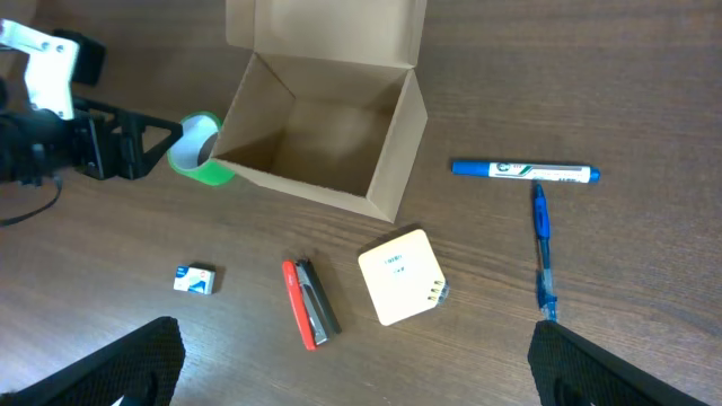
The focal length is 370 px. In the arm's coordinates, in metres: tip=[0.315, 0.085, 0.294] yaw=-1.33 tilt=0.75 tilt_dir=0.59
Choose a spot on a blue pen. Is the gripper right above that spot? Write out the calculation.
Blue pen: pixel (545, 285)
Spot straight below the gripper: (449, 312)
Offset right in the image ≈ 0.091 m
Offset up in the image ≈ 0.026 m
Image right, in the arm's axes = (cos(yaw), sin(yaw)) = (cos(-1.33), sin(-1.33)) = (0.238, -0.971)
Image up, in the arm's axes = (-sin(yaw), cos(yaw)) = (0.971, 0.238)
Move = offset right * image right + offset up * image up = 0.091 * (0.238, -0.971) + 0.026 * (0.971, 0.238) = (0.047, -0.082) m
Goal = tip + move = (0.315, 0.085) + (0.047, -0.082) = (0.362, 0.003) m
Distance to move = sqrt(0.047^2 + (-0.082)^2) = 0.095 m
Lined up (within 0.02 m)? 0.095 >= 0.02, so no
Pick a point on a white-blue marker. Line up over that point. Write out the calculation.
White-blue marker: pixel (472, 168)
Spot straight below the gripper: (449, 312)
Offset right in the image ≈ 0.032 m
Offset up in the image ≈ 0.149 m
Image right, in the arm's axes = (cos(yaw), sin(yaw)) = (cos(-1.33), sin(-1.33)) = (0.238, -0.971)
Image up, in the arm's axes = (-sin(yaw), cos(yaw)) = (0.971, 0.238)
Move = offset right * image right + offset up * image up = 0.032 * (0.238, -0.971) + 0.149 * (0.971, 0.238) = (0.152, 0.004) m
Goal = tip + move = (0.315, 0.085) + (0.152, 0.004) = (0.467, 0.089) m
Distance to move = sqrt(0.152^2 + 0.004^2) = 0.152 m
Already lined up (within 0.02 m)? 0.152 >= 0.02, so no
